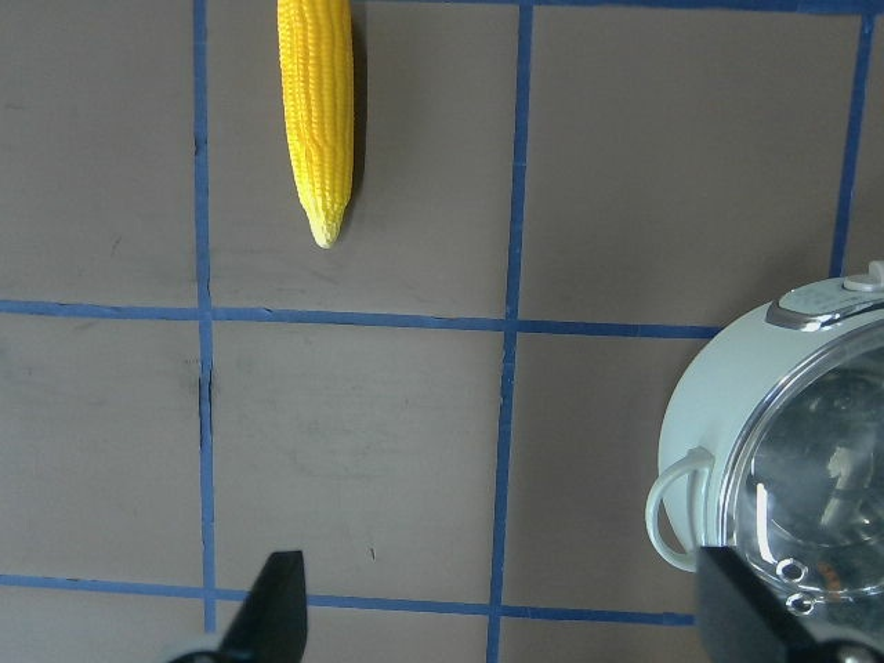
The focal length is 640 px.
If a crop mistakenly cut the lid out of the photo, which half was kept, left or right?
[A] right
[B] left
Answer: B
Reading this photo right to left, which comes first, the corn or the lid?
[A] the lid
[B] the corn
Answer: A
